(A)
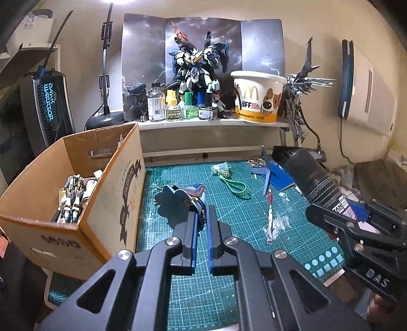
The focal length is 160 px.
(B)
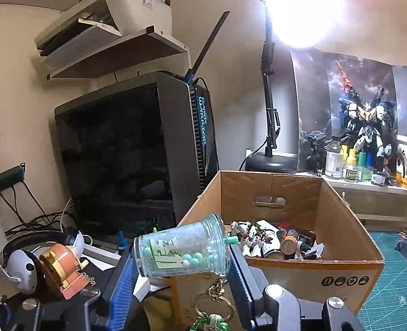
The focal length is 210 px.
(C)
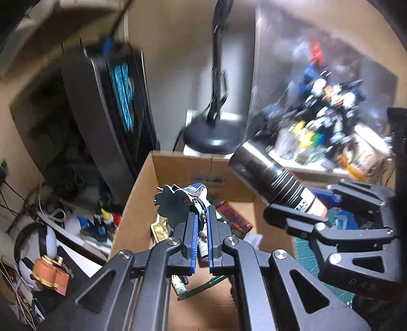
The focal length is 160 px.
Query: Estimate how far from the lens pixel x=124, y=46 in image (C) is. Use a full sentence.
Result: From the lens, pixel x=124, y=46 in image (C) is about 8.6 inches away.
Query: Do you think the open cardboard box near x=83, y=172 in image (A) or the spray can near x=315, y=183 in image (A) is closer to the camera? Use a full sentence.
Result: Looking at the open cardboard box near x=83, y=172 in image (A) and the spray can near x=315, y=183 in image (A), what sits nearer the lens is the spray can.
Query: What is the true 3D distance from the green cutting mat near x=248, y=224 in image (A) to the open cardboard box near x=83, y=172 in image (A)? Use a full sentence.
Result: The distance from the green cutting mat near x=248, y=224 in image (A) to the open cardboard box near x=83, y=172 in image (A) is 19.6 inches.
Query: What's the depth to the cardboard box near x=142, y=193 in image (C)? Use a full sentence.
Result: The depth of the cardboard box near x=142, y=193 in image (C) is 11.5 inches.
